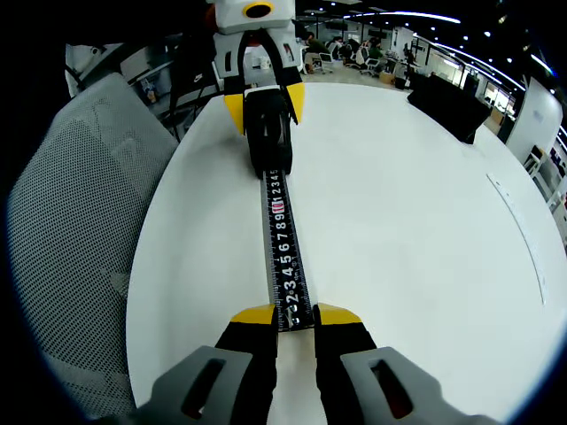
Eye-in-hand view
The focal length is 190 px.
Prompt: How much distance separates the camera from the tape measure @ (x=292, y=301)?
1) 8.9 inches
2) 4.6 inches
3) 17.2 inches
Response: 2) 4.6 inches

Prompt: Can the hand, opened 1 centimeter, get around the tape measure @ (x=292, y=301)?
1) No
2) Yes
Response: 1) No

